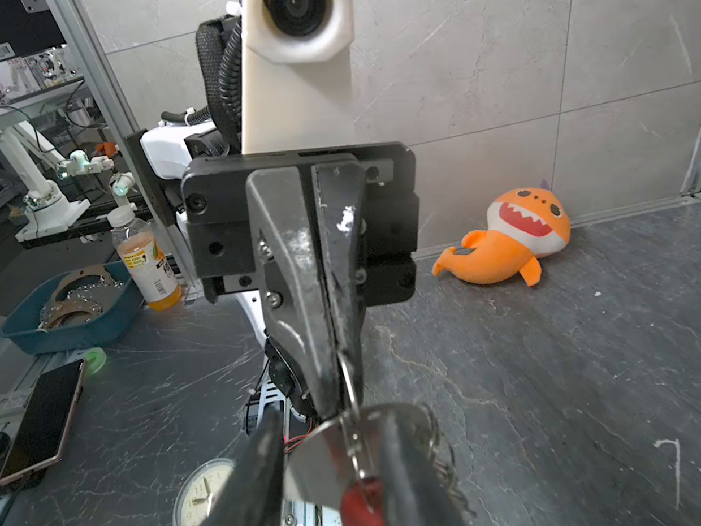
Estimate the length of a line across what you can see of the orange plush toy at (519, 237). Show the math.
Real size ~ 18.5 cm
Opposite edges: (475, 283), (557, 199)
Apparent size = sqrt((557 - 475)**2 + (283 - 199)**2) = 117 px
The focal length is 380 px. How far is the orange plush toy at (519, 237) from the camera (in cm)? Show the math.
Depth = focal length * real size / apparent size = 380 * 18.5 / 117 = 60.1 cm
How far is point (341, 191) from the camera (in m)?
0.137
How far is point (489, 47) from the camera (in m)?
0.621
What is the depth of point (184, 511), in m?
0.397
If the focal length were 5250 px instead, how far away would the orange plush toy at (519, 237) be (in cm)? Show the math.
Depth = focal length * real size / apparent size = 5250 * 18.5 / 117 = 830.1 cm
